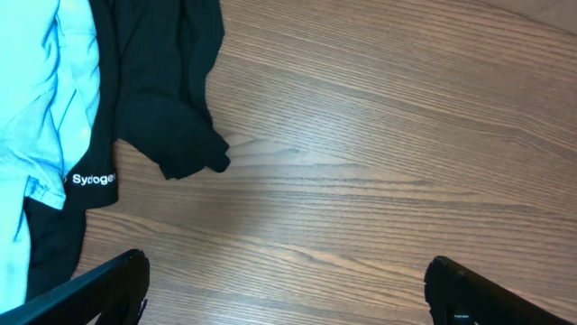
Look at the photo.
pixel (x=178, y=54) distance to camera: 320 mm
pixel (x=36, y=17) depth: 295 mm
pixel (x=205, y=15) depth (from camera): 337 mm
